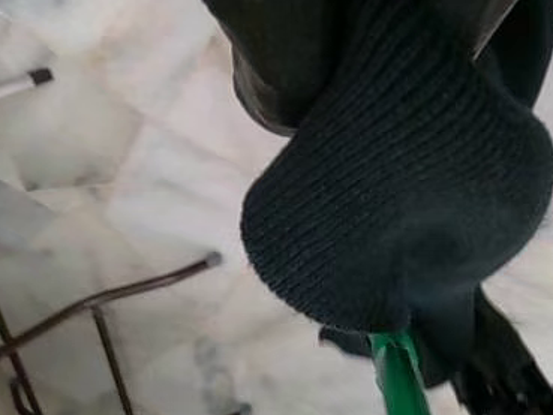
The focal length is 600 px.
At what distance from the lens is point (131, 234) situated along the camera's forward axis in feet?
3.785

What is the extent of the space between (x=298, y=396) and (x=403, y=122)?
4.127 ft

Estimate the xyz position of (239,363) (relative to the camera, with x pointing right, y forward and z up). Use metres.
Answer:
(-0.075, 1.253, -0.319)

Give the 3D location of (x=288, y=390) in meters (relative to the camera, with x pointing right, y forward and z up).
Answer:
(0.026, 1.253, -0.376)

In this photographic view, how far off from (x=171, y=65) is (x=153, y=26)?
6.6 cm

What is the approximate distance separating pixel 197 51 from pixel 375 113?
903 mm

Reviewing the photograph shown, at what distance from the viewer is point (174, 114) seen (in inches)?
39.07

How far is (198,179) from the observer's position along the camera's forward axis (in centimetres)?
104.4

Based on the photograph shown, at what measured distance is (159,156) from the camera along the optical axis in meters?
1.043

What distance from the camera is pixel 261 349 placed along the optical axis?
47.82 inches

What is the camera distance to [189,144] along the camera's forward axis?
1.013m

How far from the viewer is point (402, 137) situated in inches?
2.48

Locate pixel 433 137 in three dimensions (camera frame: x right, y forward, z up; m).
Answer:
(0.017, 0.063, 0.008)

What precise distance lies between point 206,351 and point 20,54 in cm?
67.4

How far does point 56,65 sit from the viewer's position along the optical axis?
1.011 metres

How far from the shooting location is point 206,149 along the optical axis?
1009 mm

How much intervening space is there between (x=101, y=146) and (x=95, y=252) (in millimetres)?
246
